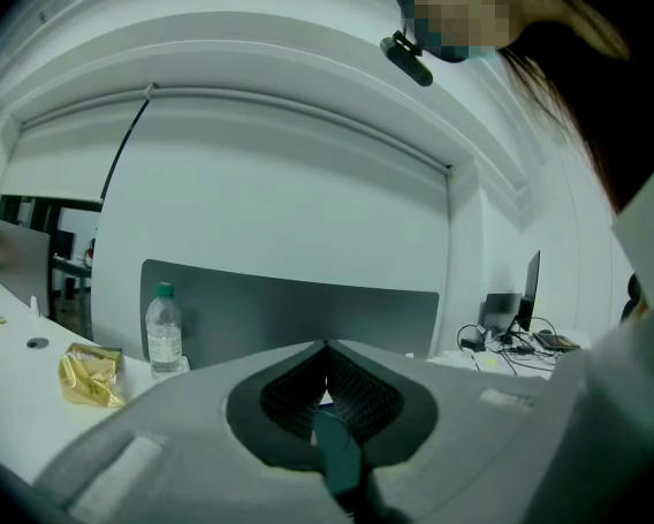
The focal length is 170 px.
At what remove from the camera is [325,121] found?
2.291 ft

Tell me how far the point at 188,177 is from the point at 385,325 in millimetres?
856

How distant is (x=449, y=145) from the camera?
75.7cm

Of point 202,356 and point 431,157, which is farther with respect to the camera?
point 431,157

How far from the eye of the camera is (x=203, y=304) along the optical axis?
12.24 inches

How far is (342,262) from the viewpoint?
71.6 centimetres

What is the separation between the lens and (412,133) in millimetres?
743

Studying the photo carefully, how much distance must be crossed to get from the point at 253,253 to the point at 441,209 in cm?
105.7

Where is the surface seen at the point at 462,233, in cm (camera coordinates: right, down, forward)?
(78.9, -16.4, 85.1)

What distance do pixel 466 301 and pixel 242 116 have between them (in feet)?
4.708

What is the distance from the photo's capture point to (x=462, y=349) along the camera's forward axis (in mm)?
550

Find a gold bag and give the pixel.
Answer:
(90, 376)

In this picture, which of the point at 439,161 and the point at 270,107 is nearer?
the point at 270,107

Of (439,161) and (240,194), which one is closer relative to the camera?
(240,194)

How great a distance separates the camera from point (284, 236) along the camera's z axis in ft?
2.113

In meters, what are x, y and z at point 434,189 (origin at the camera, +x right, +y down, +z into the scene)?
(0.656, -0.441, 0.907)

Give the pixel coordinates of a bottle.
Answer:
[164,329]

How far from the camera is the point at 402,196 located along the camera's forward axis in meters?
0.822

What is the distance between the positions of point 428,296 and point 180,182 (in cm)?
98.2
